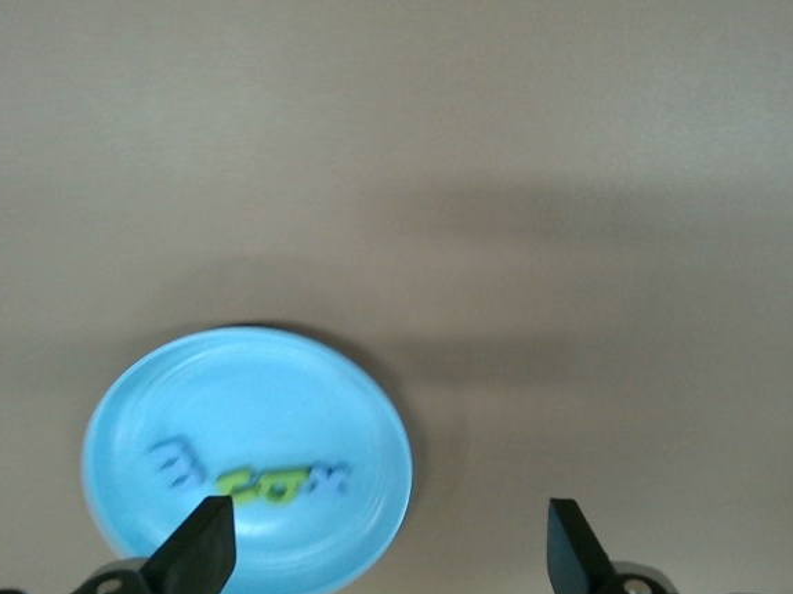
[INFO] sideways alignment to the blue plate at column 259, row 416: 0.097 m left
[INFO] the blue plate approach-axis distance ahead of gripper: 0.180 m
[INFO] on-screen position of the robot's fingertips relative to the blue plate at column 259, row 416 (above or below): below
